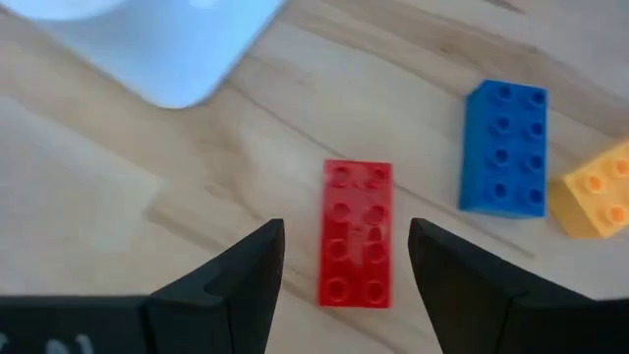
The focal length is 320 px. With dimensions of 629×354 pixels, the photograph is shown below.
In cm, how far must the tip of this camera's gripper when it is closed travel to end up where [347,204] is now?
3.2

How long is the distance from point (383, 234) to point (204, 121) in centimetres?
10.8

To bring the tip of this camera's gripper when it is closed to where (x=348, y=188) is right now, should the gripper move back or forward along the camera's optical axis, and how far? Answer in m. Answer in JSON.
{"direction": "forward", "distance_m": 0.032}

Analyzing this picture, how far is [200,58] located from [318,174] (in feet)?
0.260

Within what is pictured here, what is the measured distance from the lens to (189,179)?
0.531 ft

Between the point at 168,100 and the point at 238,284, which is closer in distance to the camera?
the point at 238,284

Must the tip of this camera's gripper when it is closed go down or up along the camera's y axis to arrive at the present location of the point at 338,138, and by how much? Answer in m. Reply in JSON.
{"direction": "up", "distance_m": 0.040}

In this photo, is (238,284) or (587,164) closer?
(238,284)

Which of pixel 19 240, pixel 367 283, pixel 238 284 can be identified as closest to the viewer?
pixel 238 284

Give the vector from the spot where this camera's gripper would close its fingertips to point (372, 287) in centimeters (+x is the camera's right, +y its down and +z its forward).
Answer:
(1.2, 2.7, 2.5)

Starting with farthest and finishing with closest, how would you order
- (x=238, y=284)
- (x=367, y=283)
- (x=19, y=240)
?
(x=19, y=240) → (x=367, y=283) → (x=238, y=284)

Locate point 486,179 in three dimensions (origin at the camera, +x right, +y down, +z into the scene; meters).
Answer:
(0.077, 0.000, 0.145)

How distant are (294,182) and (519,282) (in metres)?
0.114

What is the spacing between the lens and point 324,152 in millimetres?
165

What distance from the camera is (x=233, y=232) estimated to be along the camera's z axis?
15.7 cm

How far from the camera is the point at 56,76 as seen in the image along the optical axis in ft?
0.563

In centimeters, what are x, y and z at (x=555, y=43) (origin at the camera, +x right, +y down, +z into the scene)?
(13.5, -7.7, 17.8)

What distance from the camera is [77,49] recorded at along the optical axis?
17.4 cm

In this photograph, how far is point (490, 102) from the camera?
15.1 centimetres

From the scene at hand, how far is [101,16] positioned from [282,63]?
0.094m

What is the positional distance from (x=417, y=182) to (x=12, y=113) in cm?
21.7

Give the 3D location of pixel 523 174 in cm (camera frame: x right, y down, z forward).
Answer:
(9.4, -0.2, 14.4)

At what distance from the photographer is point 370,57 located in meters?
0.176

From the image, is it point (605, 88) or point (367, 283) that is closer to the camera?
point (367, 283)

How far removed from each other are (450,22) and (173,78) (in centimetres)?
15.3

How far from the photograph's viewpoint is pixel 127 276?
5.99 inches

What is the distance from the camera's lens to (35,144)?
164 millimetres
